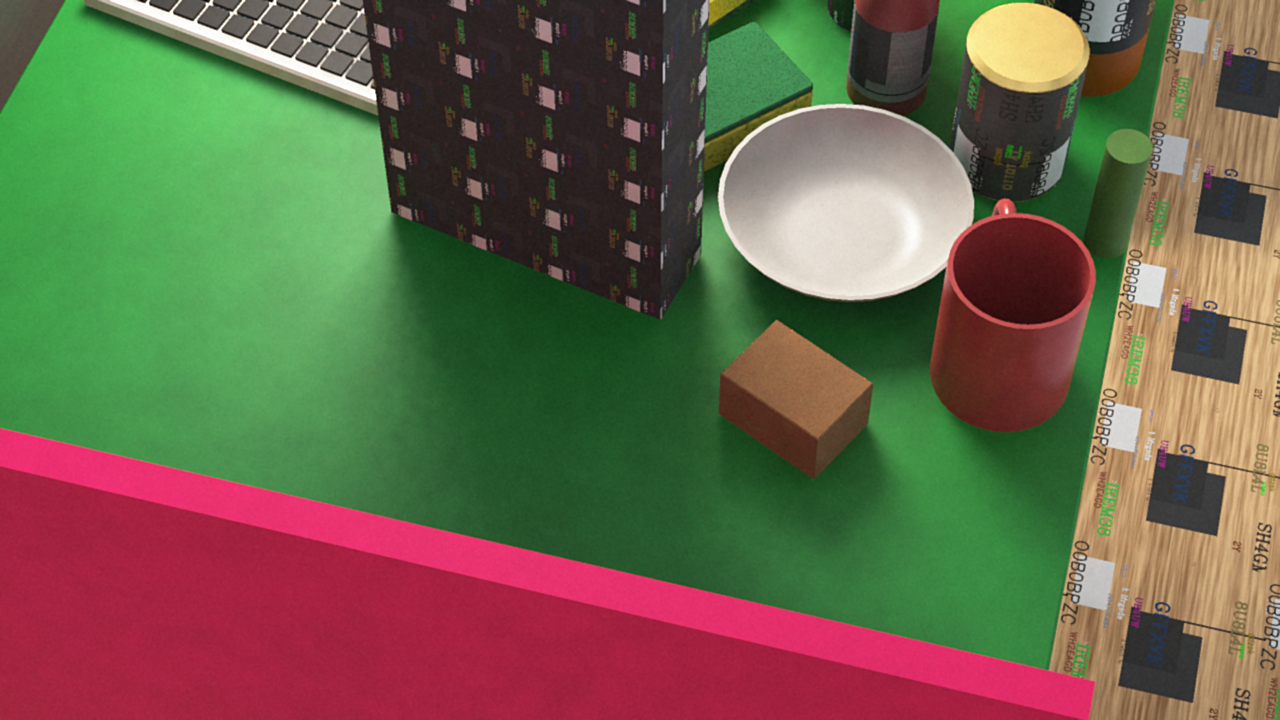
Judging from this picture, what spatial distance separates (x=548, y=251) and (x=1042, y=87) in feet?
1.026

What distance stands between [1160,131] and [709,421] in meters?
1.201

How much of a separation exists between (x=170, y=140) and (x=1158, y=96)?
4.218 feet

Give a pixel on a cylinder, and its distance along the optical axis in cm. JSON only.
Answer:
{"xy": [1117, 193], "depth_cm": 140.8}

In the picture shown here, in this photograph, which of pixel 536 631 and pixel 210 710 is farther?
pixel 210 710

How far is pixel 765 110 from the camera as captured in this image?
148.7 cm

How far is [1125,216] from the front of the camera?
142.5cm

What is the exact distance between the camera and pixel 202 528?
1095 millimetres

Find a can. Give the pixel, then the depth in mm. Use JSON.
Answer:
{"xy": [1018, 100], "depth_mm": 1404}

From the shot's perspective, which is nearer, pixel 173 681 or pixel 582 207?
pixel 173 681

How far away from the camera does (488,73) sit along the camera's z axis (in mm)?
1324

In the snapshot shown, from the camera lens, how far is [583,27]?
4.115 ft

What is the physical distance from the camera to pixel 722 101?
4.887 feet

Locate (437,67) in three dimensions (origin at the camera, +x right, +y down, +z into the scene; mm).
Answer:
(-116, -167, 1342)

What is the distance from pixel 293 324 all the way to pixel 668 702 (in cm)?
43.0

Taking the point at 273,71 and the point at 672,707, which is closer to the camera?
the point at 672,707

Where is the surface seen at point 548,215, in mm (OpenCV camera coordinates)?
(-55, -86, 1400)

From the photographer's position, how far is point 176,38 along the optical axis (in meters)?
1.565

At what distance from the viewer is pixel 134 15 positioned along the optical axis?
5.142 ft
